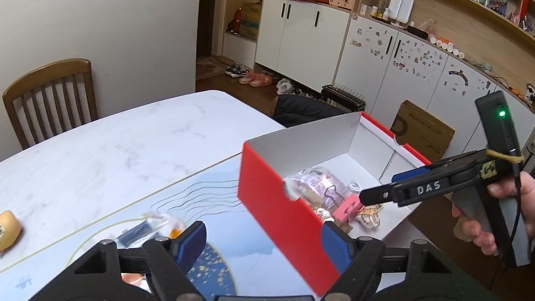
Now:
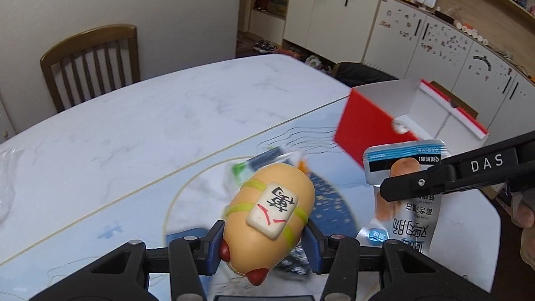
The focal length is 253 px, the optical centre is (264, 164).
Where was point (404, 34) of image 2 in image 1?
[375, 53]
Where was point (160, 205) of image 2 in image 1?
[59, 264]
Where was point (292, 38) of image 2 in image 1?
[264, 61]
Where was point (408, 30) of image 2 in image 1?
[379, 48]
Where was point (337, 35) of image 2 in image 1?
[307, 57]
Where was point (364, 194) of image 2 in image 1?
[257, 265]
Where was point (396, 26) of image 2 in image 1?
[367, 45]
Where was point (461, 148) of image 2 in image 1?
hidden
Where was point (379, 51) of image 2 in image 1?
[350, 72]
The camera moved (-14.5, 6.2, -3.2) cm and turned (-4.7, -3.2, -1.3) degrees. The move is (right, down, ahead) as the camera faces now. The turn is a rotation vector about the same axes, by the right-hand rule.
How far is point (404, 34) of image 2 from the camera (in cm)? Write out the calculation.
In image 1: (375, 53)
Lens distortion: too large to triangulate
Depth by eye ≈ 157.9 cm
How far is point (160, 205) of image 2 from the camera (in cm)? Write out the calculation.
In image 1: (59, 264)
Lens distortion: too large to triangulate
Depth by eye ≈ 30.6 cm
